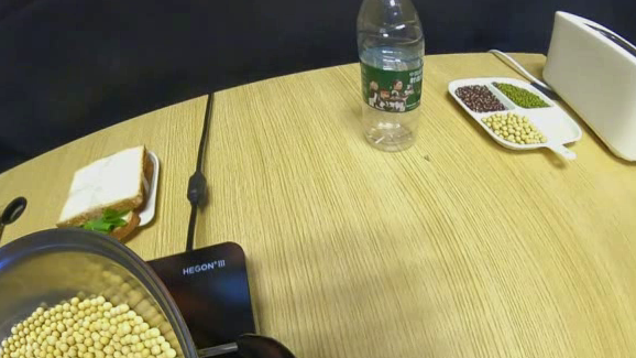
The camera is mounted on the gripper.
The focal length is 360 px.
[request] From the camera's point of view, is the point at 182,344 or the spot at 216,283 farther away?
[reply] spot at 216,283
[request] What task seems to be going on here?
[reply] Handling or preparing food
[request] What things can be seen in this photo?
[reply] A wooden table holds a sandwich on a white plate, a clear bowl-like container of pale beans, a black HEGON device, a dark cable, a plastic bottle, a divided white tray of beans and a white appliance.
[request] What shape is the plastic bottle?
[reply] Roughly cylindrical, narrowing towards the top
